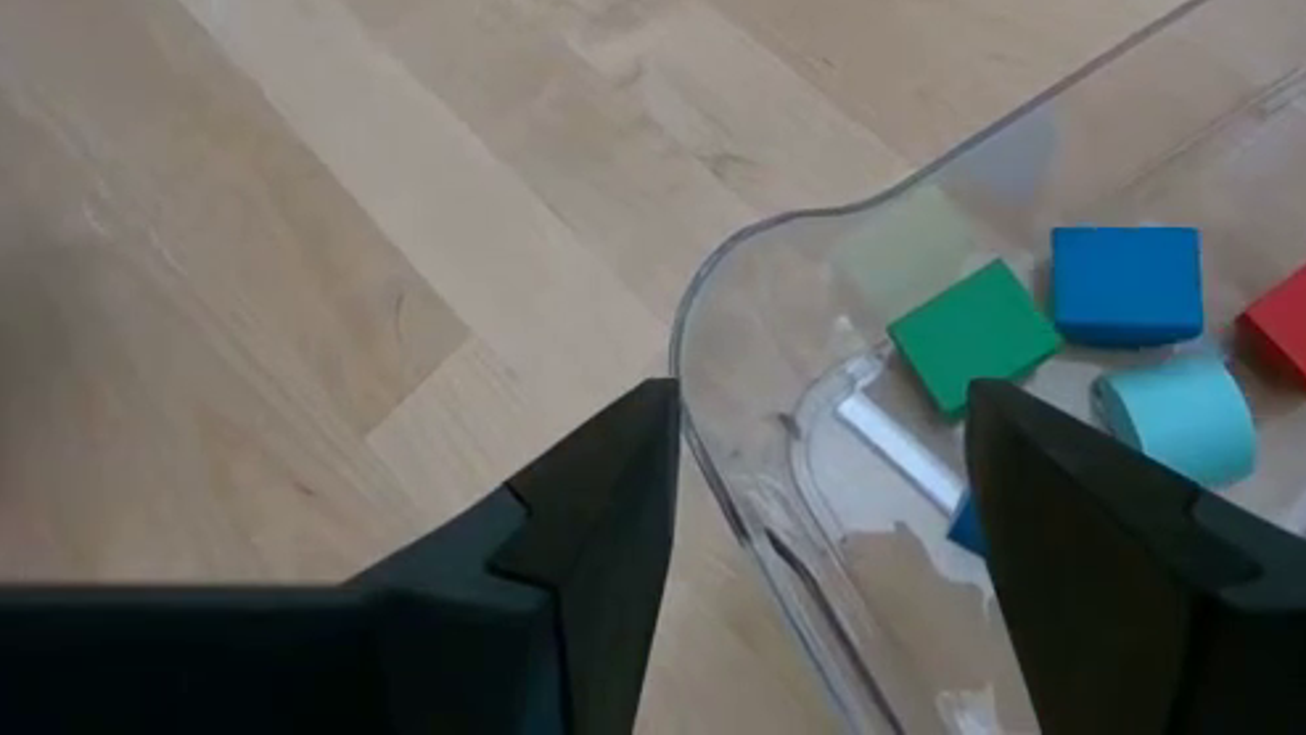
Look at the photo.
Input: width of the blue cube @ (1127, 268)? Roughly is fine.
Output: 0.04m
Input: Now find how far the blue cube @ (1127, 268) is from the green cube @ (982, 334). Roughly is fine.
Output: 0.04m
